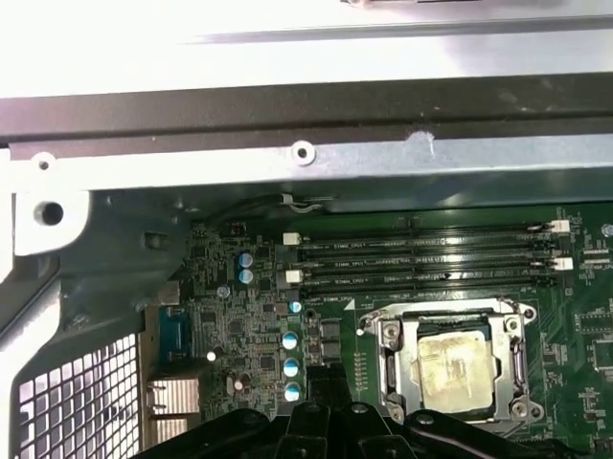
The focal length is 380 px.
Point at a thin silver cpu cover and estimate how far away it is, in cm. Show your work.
Pixel: (450, 314)
Endpoints: (377, 371), (526, 361)
Size in the image = sqrt((526 - 377)^2 + (371 - 361)^2) = 149 px
True size ≈ 8.4 cm
Distance = focal length * true size / size in the image = 380 * 8.4 / 149 = 21.4 cm
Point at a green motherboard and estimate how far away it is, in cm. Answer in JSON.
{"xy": [584, 330], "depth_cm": 21.9}
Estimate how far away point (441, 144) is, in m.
0.073
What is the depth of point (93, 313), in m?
0.116
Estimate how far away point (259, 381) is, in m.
0.216
